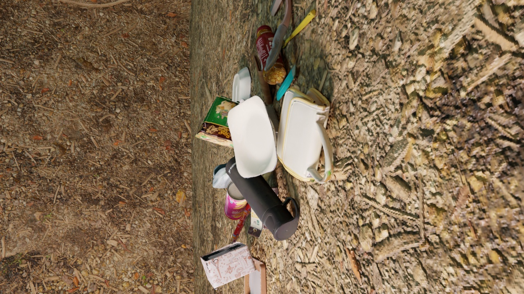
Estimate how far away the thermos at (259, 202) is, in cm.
88.1
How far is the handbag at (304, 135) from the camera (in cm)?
70.6
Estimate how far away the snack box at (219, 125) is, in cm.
93.4
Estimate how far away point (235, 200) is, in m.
1.13
